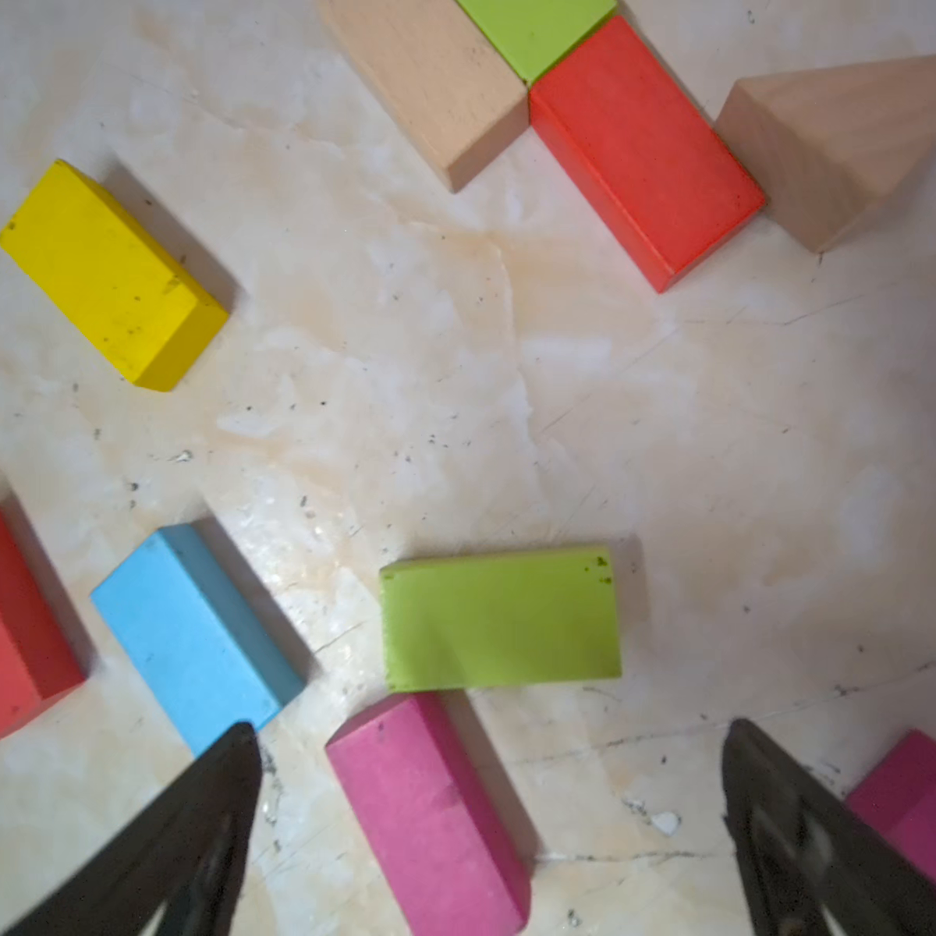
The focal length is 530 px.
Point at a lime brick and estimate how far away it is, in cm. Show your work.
Position in the image: (512, 618)
Endpoints: (383, 629), (616, 610)
Span in the image = sqrt((616 - 383)**2 + (629 - 610)**2) = 234 px
Real span ~ 5.9 cm
Distance from the camera = focal length * real span / span in the image = 530 * 5.9 / 234 = 13.4 cm
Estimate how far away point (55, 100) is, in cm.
16.8
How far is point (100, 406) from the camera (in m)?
0.16
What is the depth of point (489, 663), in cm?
13.3
